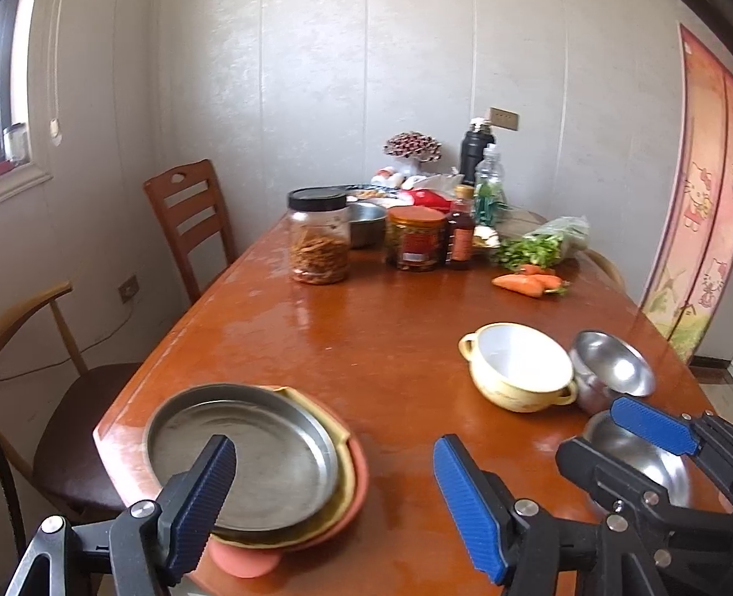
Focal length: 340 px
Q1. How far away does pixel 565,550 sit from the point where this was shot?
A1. 5.6 cm

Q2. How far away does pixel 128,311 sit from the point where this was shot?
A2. 109.3 cm

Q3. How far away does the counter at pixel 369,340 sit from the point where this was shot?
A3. 41.1 cm

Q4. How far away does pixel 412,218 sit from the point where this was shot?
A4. 55.7 cm

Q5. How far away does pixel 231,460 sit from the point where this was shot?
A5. 10.1 cm

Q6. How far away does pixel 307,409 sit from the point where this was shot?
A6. 26.8 cm

